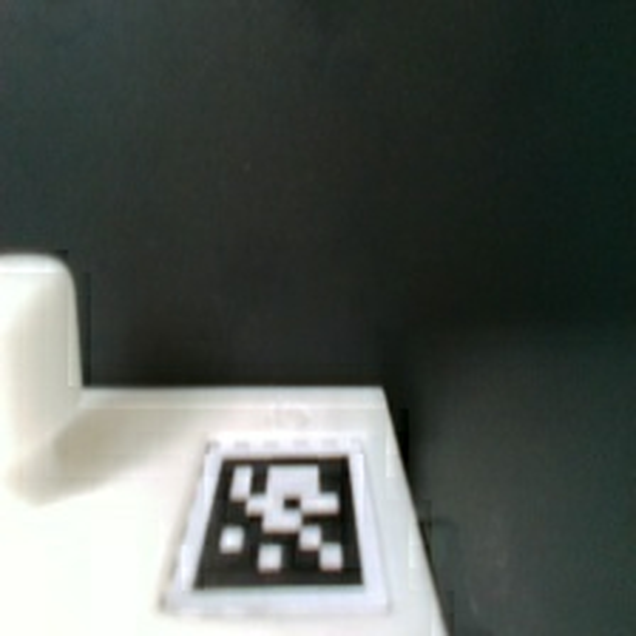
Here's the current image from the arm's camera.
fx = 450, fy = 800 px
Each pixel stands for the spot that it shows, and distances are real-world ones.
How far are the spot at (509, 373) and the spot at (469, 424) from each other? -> about 0.9 cm
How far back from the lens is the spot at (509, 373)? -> about 8.8 cm
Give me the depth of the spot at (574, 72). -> about 7.9 cm
